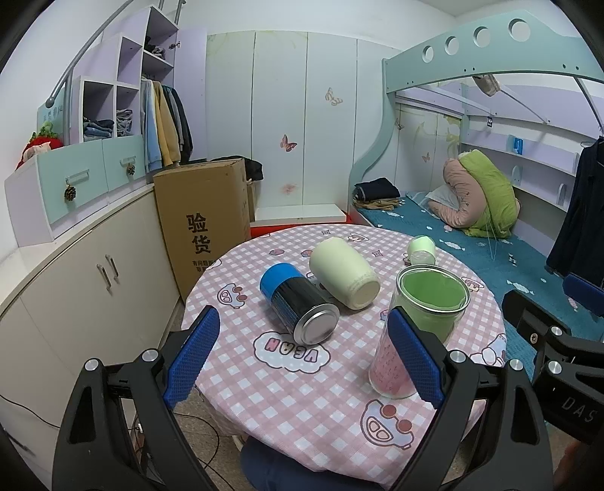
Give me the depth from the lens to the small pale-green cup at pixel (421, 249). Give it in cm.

approximately 40.7 cm

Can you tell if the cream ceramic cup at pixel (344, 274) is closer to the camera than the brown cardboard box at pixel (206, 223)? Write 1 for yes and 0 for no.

1

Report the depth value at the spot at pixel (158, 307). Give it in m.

approximately 1.006 m

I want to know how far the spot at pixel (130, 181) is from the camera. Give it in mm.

approximately 896 mm

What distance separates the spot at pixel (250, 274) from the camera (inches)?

approximately 16.8 in

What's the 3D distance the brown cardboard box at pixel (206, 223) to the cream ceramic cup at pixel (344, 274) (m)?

approximately 0.955 m

